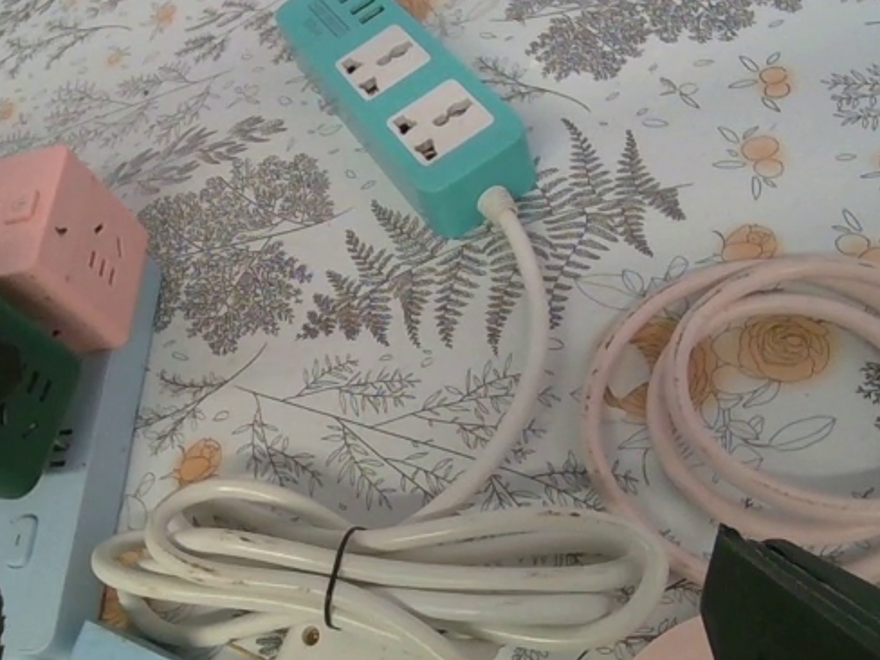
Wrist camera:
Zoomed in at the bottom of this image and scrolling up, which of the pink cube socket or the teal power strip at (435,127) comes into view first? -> The pink cube socket.
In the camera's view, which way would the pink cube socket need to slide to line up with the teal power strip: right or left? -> Right.
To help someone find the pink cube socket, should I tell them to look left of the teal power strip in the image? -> Yes.
